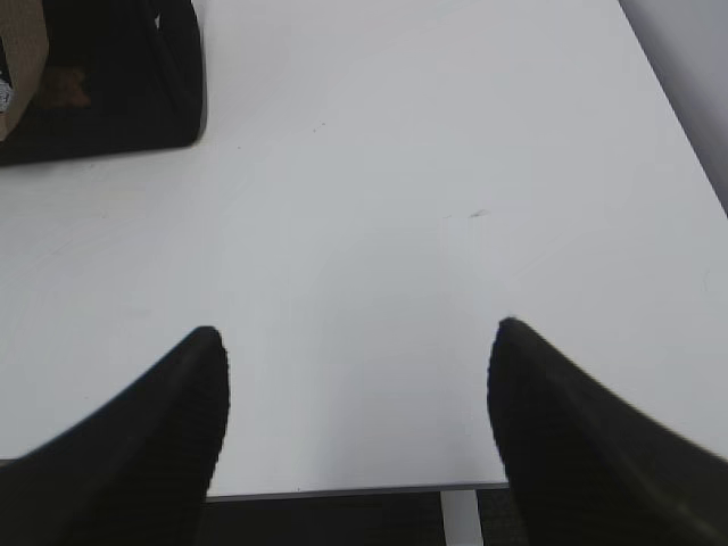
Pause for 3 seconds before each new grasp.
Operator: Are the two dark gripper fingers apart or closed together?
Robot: Apart
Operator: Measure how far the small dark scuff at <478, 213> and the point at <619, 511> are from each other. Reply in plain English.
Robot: Straight line: 34.1 cm.
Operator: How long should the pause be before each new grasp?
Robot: 3 seconds
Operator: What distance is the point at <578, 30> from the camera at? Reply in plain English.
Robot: 49.4 cm, roughly.
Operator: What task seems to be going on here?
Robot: No clear task can be made out, as the gripper is just held over a mostly bare surface.
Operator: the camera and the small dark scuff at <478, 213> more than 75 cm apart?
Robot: No.
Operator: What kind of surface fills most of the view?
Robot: A smooth, plain white surface, like a tabletop, fills most of the view.
